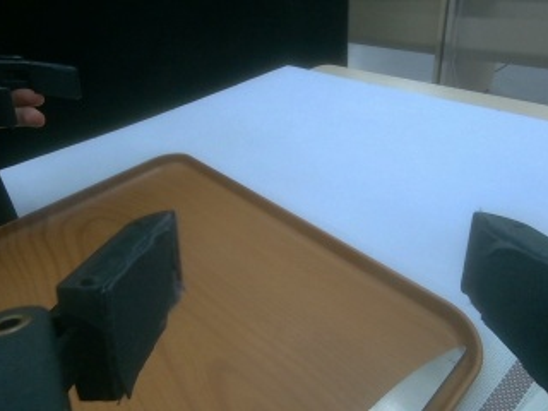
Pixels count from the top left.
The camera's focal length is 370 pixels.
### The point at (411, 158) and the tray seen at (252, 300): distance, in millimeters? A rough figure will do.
236

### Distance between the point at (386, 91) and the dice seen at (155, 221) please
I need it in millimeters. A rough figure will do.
not in frame

